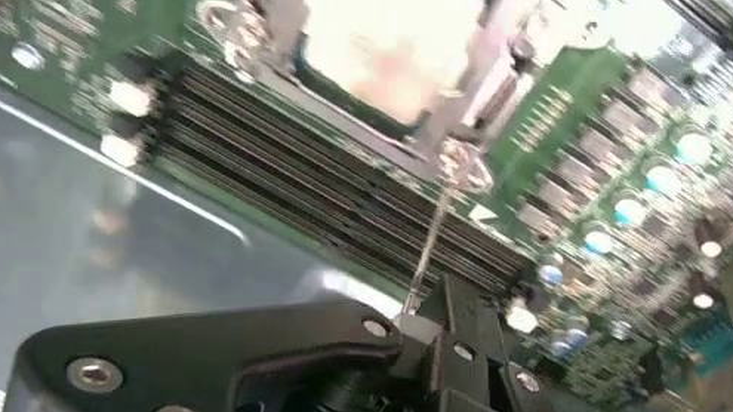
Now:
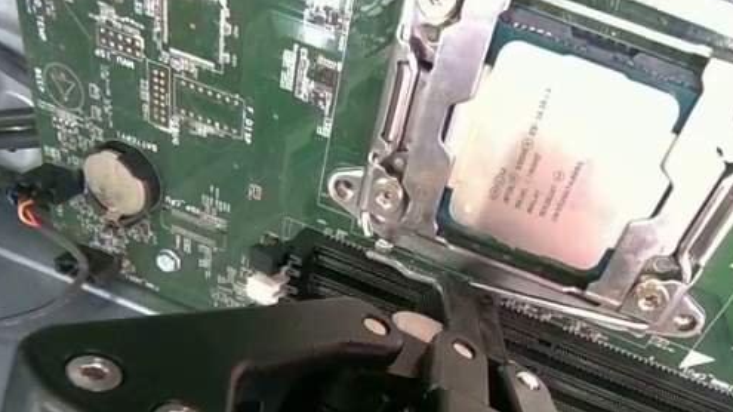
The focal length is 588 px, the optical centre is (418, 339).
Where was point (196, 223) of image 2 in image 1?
[60, 22]
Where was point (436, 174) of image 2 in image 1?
[295, 19]
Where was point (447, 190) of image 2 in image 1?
[304, 36]
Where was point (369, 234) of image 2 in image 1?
[234, 66]
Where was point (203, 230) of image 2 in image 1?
[68, 31]
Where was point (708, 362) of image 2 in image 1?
[492, 217]
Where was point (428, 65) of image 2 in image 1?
out of view
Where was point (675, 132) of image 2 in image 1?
[480, 24]
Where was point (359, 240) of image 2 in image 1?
[223, 69]
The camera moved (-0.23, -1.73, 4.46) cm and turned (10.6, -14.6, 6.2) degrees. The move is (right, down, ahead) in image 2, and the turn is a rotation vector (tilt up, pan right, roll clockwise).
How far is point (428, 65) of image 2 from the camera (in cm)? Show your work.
Match in image 1: out of view, so can't triangulate
Depth ~ 12.7 cm
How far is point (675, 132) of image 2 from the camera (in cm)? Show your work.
Match in image 1: (480, 24)
Lens distortion: small
Corrected for the turn = (480, 24) rotated by (-10.6, 14.6, -6.2) degrees = (599, 128)
Shift in x = 599 - 675 = -76 px
Pixels from centre = 599 - 418 = 181 px
Depth = (focal length * move right - pixels from centre * move ahead) / shift = (588 * (-0.23) - 181 * 4.46) / (-76) = (-135.24 - 807.26) / (-76) = -942.5 / (-76) = 12.4 cm
